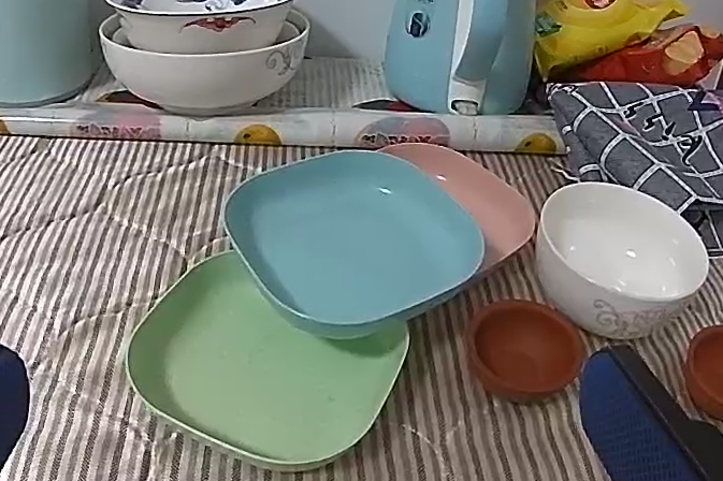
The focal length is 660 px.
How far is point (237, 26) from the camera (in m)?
0.539
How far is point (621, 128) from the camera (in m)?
0.501
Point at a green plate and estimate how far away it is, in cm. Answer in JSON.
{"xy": [218, 362], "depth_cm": 37.1}
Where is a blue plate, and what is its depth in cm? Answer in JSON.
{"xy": [349, 241], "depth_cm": 41.5}
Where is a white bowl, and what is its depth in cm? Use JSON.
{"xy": [618, 260], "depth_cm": 43.2}
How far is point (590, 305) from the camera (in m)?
0.365
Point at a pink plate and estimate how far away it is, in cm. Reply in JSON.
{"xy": [492, 197], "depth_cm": 49.3}
